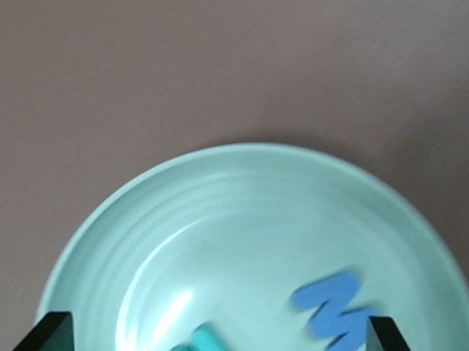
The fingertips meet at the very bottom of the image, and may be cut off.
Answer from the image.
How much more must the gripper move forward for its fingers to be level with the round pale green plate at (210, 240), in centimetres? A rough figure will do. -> 8
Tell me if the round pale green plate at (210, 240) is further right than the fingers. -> no
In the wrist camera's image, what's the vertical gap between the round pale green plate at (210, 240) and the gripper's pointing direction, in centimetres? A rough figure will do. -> up by 1
